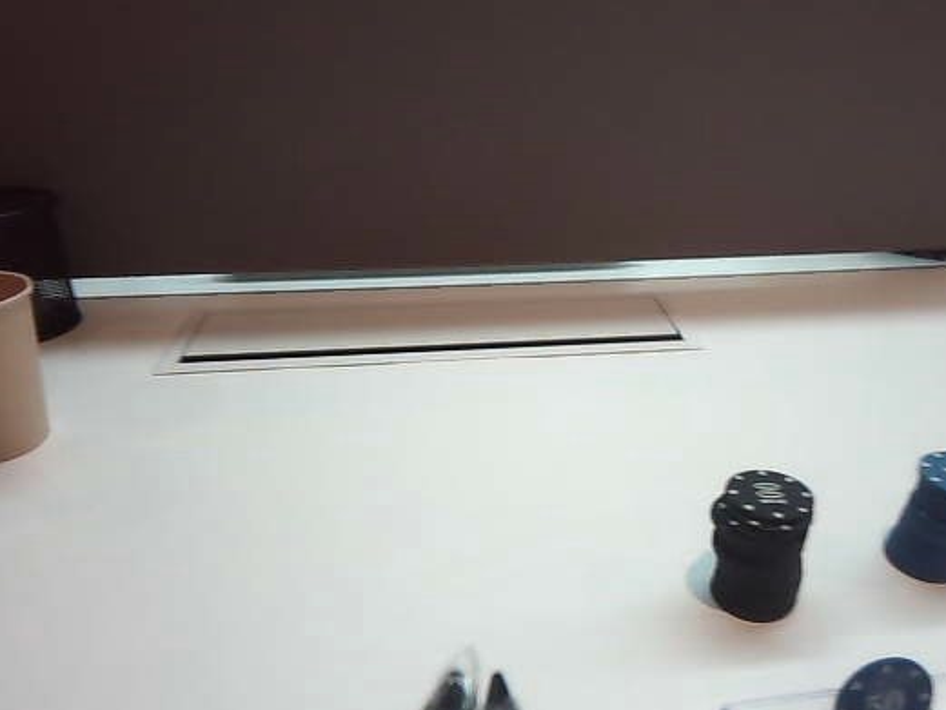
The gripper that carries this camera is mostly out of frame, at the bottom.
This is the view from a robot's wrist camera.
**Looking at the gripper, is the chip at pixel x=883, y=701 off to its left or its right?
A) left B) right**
B)

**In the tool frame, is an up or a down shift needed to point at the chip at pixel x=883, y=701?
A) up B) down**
B)

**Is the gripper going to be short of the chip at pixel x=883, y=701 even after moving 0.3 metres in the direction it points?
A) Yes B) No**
B)

